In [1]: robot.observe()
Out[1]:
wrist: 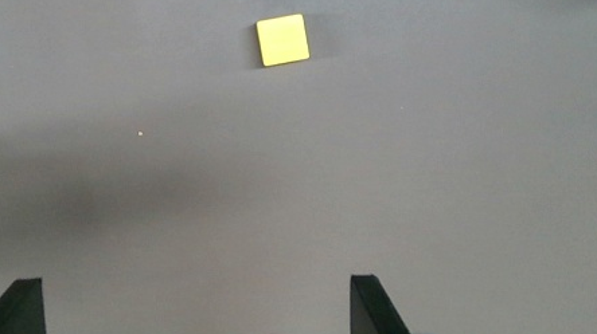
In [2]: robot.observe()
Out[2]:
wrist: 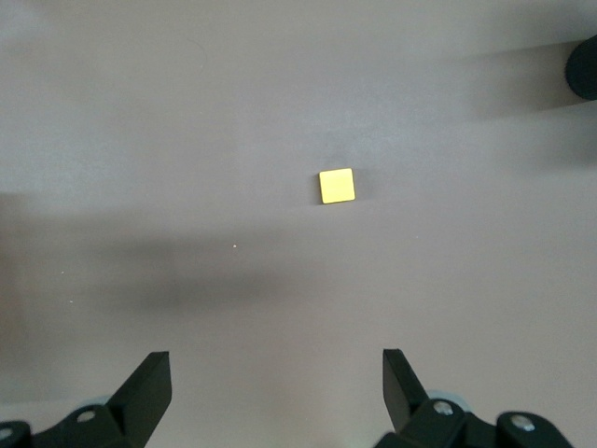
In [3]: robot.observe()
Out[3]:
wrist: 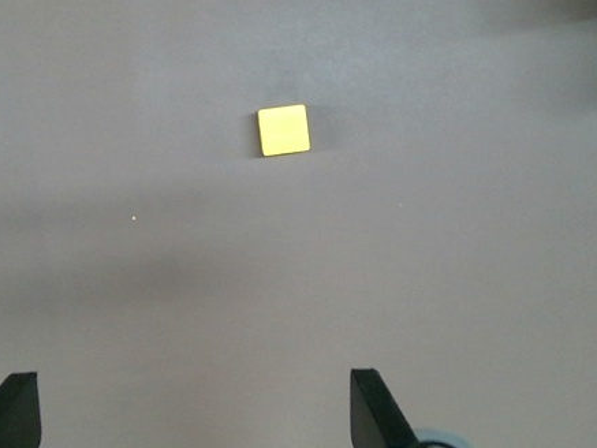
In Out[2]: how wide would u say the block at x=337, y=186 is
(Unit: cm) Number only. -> 5.4
